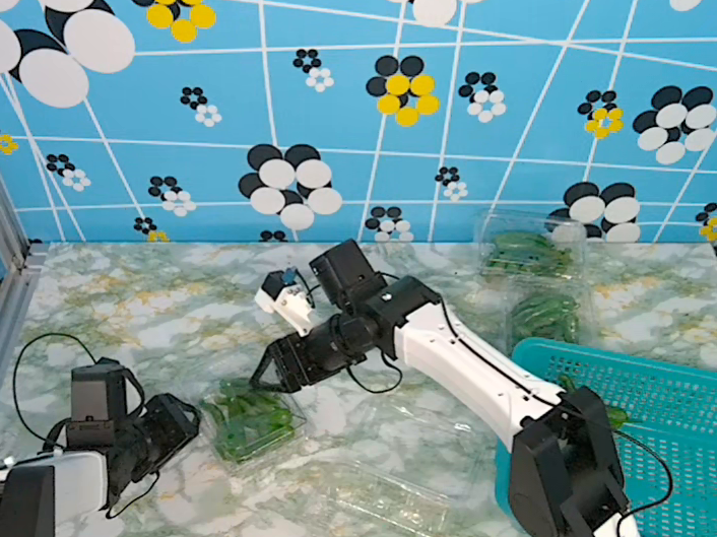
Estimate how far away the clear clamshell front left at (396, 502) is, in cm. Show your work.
True size ≈ 15.8 cm
Opposite edges: (339, 476), (452, 529)
Size in pixels = √((452 - 339)² + (529 - 476)²) = 125 px
Focal length ≈ 750 px
Distance from the camera = focal length × true size / size in pixels = 750 × 15.8 / 125 = 94.8 cm
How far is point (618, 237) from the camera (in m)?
1.252
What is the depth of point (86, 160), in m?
1.137
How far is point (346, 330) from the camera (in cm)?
87.0
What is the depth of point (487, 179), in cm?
118.1
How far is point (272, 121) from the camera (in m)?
1.094
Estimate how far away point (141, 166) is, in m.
1.153
